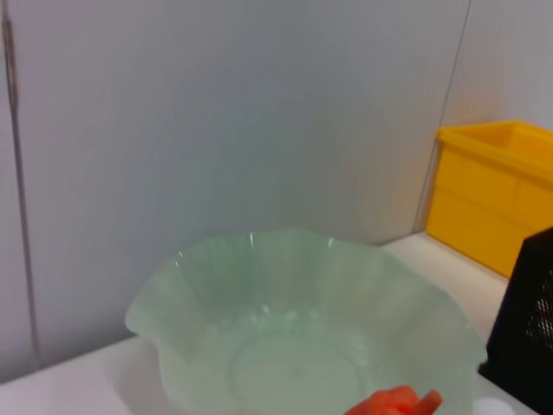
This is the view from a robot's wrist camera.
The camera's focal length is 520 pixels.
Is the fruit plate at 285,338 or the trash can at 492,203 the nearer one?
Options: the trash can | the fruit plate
the fruit plate

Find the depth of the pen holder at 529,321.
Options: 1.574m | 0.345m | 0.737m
0.345m

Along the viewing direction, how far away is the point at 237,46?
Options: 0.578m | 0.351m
0.351m

